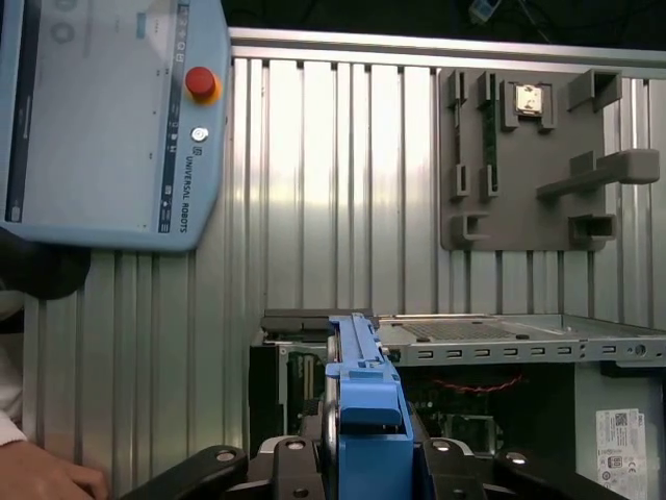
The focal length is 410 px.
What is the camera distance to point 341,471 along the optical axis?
111 millimetres

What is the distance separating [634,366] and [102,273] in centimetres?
51.6

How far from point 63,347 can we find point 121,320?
0.067 meters

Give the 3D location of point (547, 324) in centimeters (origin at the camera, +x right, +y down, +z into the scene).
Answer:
(25.2, 8.1, 48.0)

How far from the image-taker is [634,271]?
0.509 m

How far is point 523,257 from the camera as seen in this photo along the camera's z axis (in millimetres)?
496

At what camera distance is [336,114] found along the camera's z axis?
1.577 feet

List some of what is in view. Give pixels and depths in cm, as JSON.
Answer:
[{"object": "grey teach pendant", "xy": [105, 116], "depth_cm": 43.0}]

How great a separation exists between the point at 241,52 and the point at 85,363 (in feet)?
1.283

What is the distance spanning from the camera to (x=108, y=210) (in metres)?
0.426

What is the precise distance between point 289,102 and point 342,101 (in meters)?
0.062

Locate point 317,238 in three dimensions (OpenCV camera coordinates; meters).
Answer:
(-0.017, -0.020, 0.474)

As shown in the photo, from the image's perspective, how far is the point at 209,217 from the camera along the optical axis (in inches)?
18.27

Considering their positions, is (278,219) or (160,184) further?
(278,219)

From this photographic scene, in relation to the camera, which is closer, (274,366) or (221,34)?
(274,366)

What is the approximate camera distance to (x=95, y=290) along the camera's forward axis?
45.2 centimetres

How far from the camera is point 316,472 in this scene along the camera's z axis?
3.88 inches

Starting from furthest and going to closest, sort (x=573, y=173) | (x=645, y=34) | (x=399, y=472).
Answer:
(x=645, y=34) → (x=573, y=173) → (x=399, y=472)
